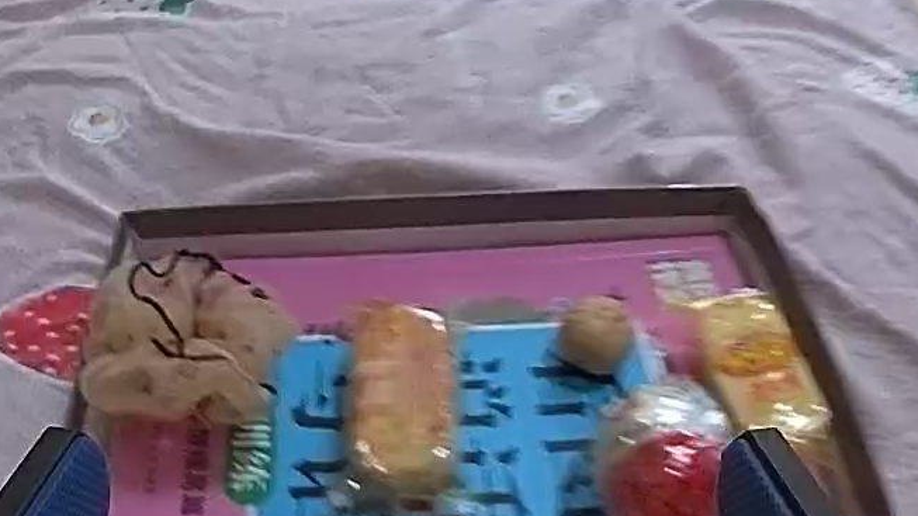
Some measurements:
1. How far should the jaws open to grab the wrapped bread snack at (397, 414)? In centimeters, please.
Maybe 4.2 centimeters.
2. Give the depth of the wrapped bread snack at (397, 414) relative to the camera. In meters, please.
0.316 meters, roughly.
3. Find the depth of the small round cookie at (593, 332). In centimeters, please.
About 35.1 centimeters from the camera.
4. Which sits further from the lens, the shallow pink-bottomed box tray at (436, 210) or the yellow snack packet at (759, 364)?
Looks like the shallow pink-bottomed box tray.
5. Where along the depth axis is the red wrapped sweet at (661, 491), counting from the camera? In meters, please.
It's roughly 0.273 meters from the lens.
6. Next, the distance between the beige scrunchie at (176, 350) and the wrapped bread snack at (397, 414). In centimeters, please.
~8.5 centimeters
